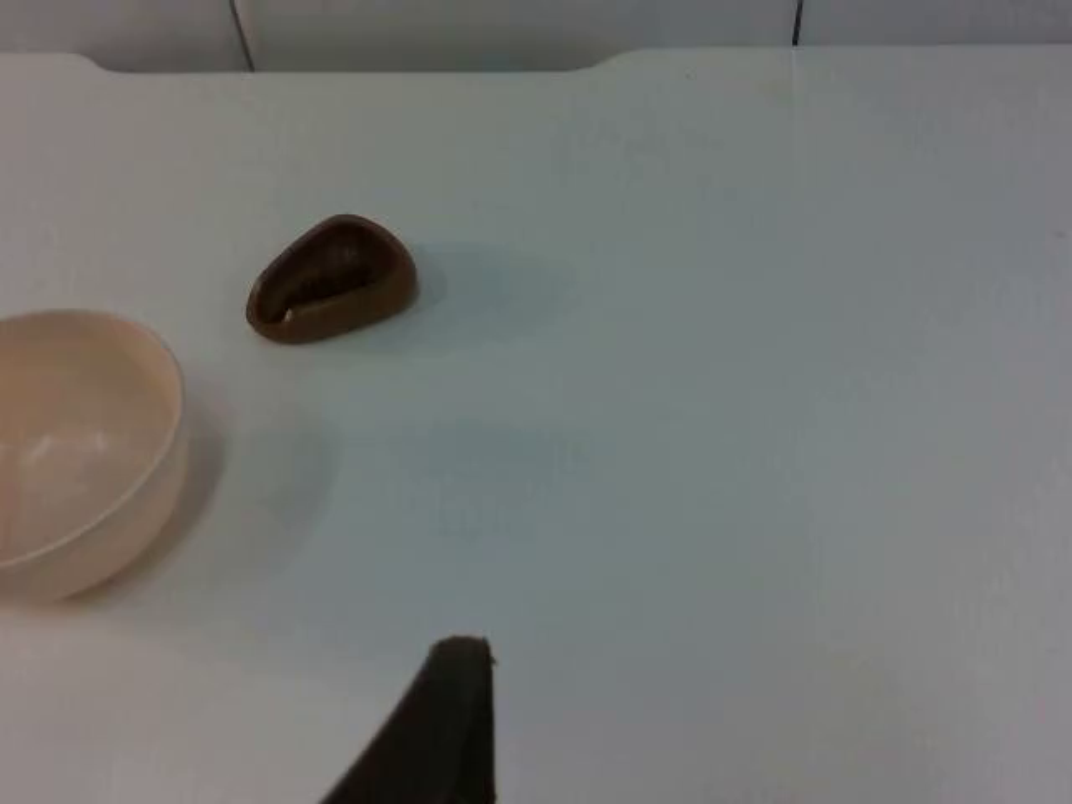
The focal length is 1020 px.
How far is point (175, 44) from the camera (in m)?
0.756
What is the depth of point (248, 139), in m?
0.686
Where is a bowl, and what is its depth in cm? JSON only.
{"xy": [76, 449], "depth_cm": 51.5}
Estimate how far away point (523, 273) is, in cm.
58.5
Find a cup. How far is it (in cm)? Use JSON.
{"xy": [332, 278], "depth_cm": 55.6}
